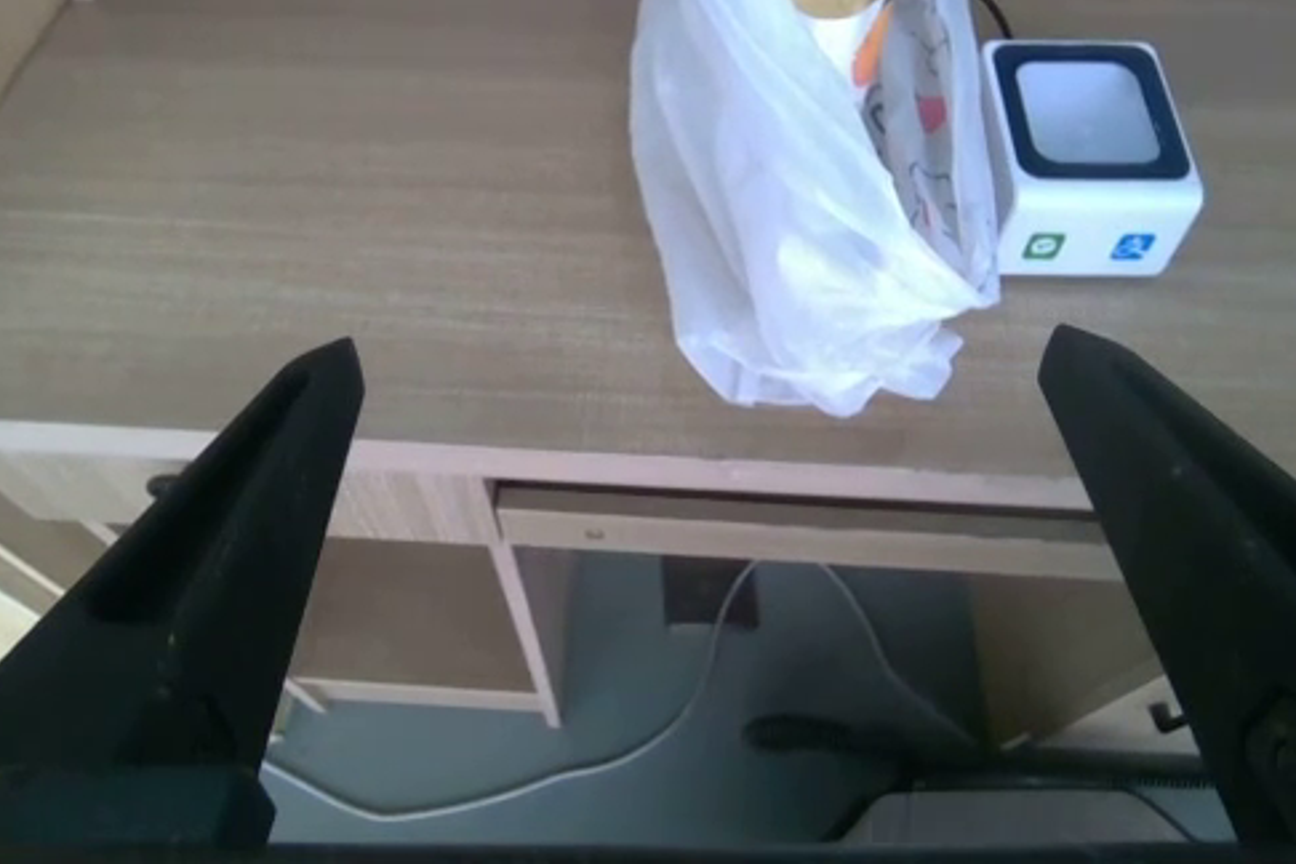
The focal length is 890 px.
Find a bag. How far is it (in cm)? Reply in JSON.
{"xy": [825, 252], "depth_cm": 31.8}
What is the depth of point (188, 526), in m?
0.090
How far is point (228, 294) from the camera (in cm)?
43.1
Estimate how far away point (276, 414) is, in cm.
10.4
